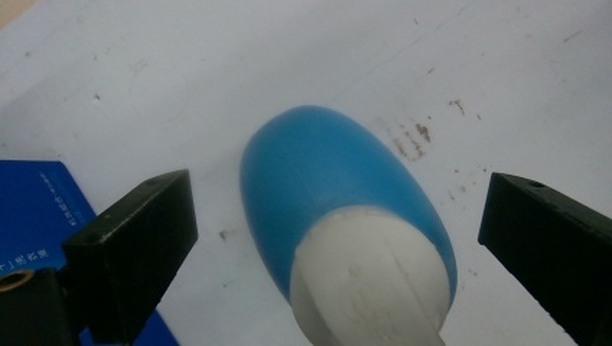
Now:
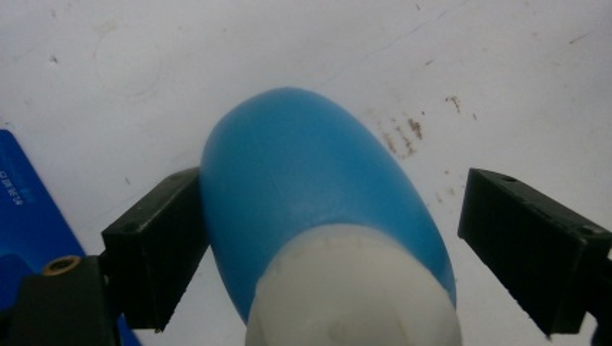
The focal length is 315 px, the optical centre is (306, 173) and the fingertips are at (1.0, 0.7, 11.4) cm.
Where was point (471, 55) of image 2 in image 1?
[470, 60]
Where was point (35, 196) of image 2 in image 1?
[84, 217]
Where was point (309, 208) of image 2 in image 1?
[329, 196]
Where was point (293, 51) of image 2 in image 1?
[304, 71]
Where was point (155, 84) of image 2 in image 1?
[183, 111]
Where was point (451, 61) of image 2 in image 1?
[451, 67]
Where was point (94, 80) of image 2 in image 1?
[131, 111]
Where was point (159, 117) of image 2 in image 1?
[189, 140]
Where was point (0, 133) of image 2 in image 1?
[54, 164]
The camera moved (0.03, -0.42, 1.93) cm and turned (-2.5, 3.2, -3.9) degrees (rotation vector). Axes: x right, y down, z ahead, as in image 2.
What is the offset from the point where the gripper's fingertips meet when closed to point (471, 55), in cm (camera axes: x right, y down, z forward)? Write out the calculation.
Match in image 1: (470, 60)
Lens distortion: small
Corrected for the turn = (470, 60) rotated by (2.5, -3.2, 3.9) degrees = (458, 58)
Parallax in x = 458 - 471 = -13 px
Pixels from centre = 458 - 306 = 152 px
Depth = (focal length * move right - pixels from centre * move ahead) / parallax = (315 * 0.03 - 152 * 1.93) / (-13) = (9.45 - 293.36) / (-13) = -283.91 / (-13) = 21.8 cm
Right of the camera: about 11.6 cm
Down from the camera: about -8.3 cm
From the fingertips = (right, down, depth) - fingertips = (11.6, -8.3, 21.8) - (1.0, 0.7, 11.4) = (10.6, -9.0, 10.4) cm
Between the fingers? no
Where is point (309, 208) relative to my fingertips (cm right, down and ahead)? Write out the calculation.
Match in image 1: (329, 196)
Lens distortion: small
Corrected for the turn = (329, 196) rotated by (2.5, -3.2, 3.9) degrees = (310, 183)
Parallax in y = 183 - 208 = -25 px
Pixels from centre = 183 - 173 = 10 px
Depth = (focal length * move down - pixels from centre * move ahead) / parallax = (315 * (-0.42) - 10 * 1.93) / (-25) = (-132.3 - 19.3) / (-25) = -151.6 / (-25) = 6.1 cm
Right of the camera = (x - centre x) * depth / focal length = (309 - 306) * 6.1 / 315 = 0.1 cm
Down from the camera = (y - centre y) * depth / focal length = (208 - 173) * 6.1 / 315 = 0.7 cm
From the fingertips = (right, down, depth) - fingertips = (0.1, 0.7, 6.1) - (1.0, 0.7, 11.4) = (-0.9, 0.0, -5.3) cm
Between the fingers? no
